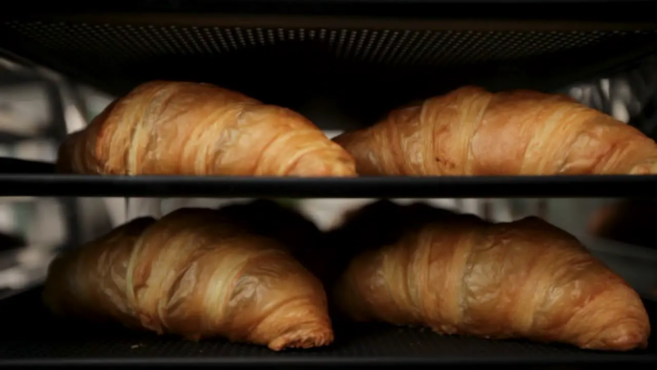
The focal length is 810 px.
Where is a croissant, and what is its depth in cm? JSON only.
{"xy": [487, 280], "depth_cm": 36.3}
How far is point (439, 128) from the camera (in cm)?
37.8
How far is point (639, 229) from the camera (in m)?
0.46
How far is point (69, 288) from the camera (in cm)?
38.3
